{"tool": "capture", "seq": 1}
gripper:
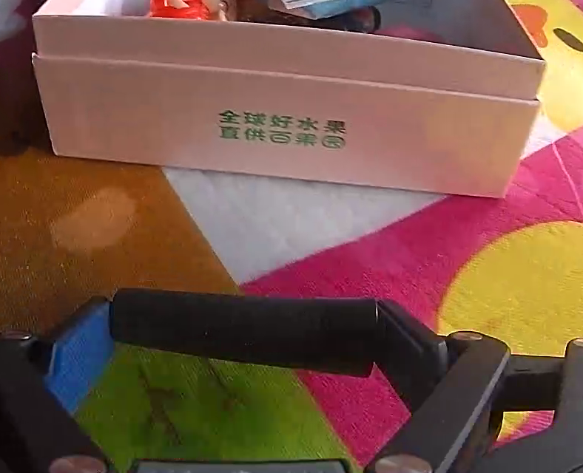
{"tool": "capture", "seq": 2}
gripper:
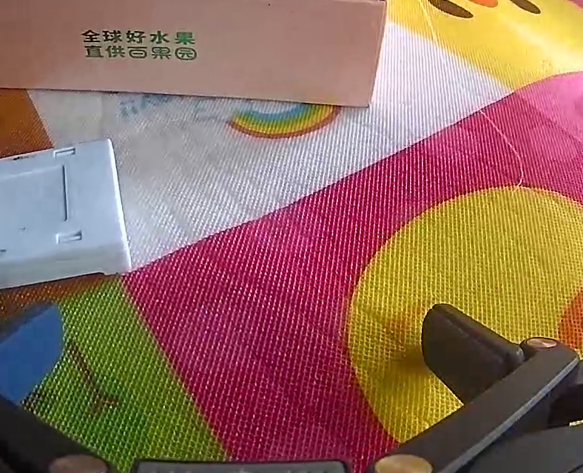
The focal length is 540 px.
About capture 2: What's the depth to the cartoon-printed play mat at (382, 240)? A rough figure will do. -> 18 cm
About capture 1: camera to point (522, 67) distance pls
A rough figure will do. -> 18 cm
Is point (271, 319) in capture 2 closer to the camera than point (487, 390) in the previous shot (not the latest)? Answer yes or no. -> No
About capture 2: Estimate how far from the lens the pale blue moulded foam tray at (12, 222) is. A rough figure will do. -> 15 cm
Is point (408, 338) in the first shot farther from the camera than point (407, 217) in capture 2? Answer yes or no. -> No
